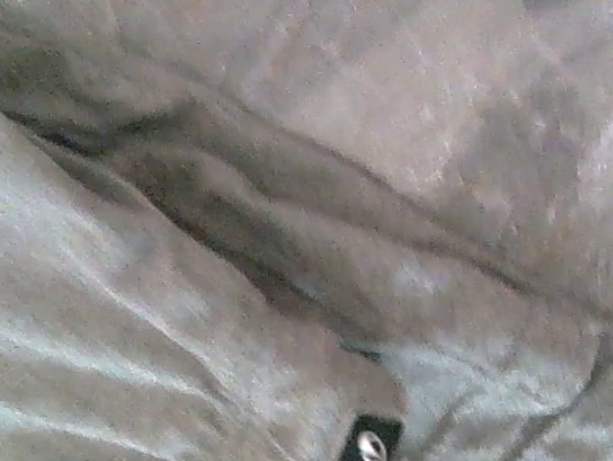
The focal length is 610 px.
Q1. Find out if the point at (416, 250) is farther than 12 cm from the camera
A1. yes

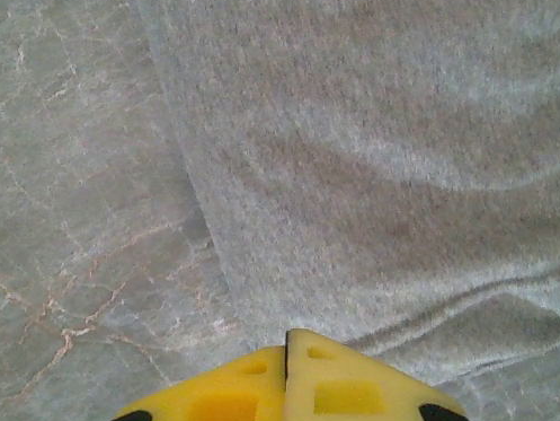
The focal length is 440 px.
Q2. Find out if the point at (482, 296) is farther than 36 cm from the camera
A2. no

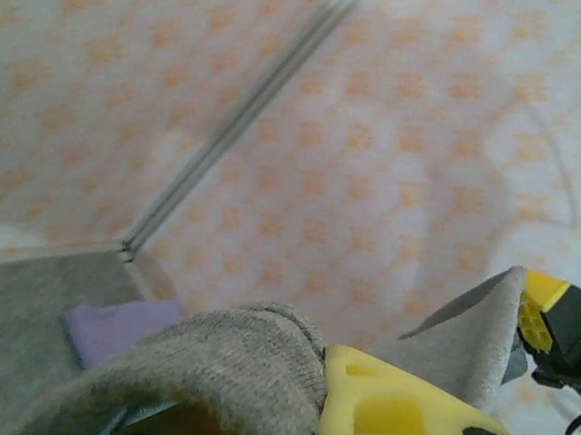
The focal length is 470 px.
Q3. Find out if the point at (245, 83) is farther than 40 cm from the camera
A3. yes

